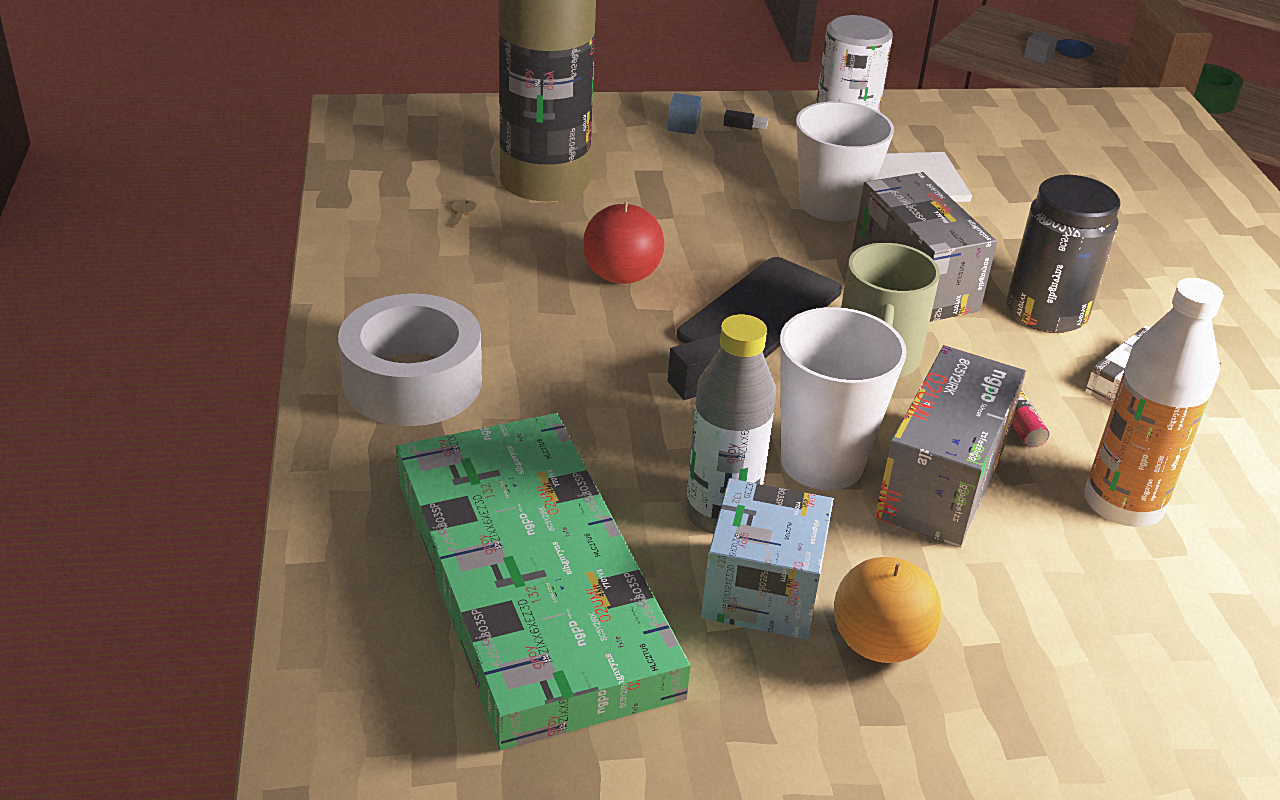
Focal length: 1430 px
| the plug at x=744, y=120 distance from viewpoint | 1.50 m |
| depth to the box at x=538, y=581 | 0.93 m |
| estimated 3D distance, the plug at x=744, y=120 to the box at x=538, y=581 | 0.72 m |
| which nearer the bottle at x=1157, y=410 or the block at x=684, y=113 | The bottle |
| dist the block at x=684, y=113 to the surface at x=985, y=446 | 0.61 m |
